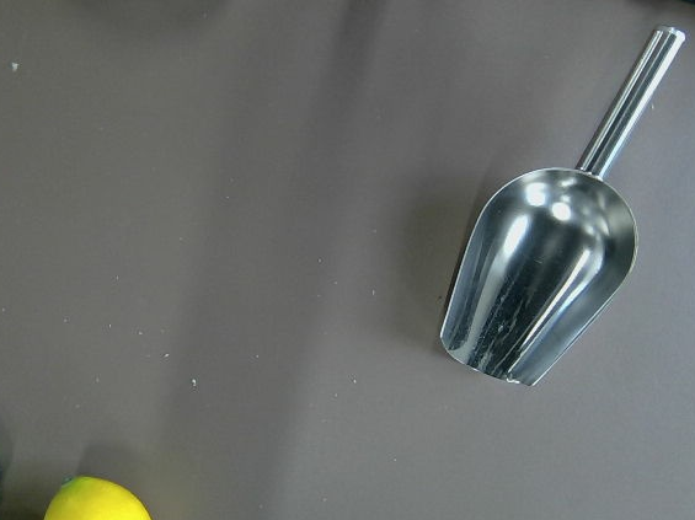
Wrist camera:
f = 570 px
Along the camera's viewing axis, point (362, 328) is 15.6 inches out.
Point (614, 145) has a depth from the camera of 13.1 inches.
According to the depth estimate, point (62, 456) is 16.4 inches from the camera.
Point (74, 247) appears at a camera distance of 16.0 inches.
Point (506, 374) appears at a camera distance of 14.7 inches.
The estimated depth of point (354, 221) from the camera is 15.4 inches.
